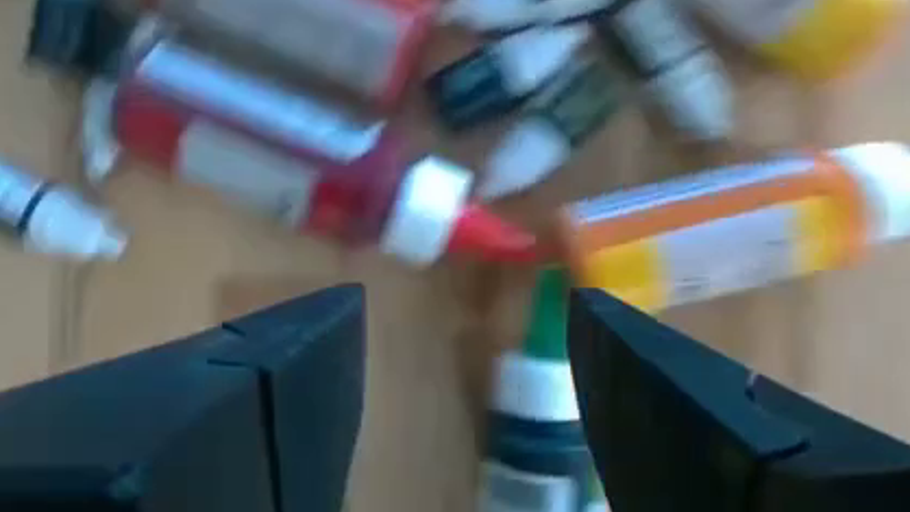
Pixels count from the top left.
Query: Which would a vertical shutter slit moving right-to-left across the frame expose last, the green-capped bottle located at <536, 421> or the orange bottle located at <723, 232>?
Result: the green-capped bottle
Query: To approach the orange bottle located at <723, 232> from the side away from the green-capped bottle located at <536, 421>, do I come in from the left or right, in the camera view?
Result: right
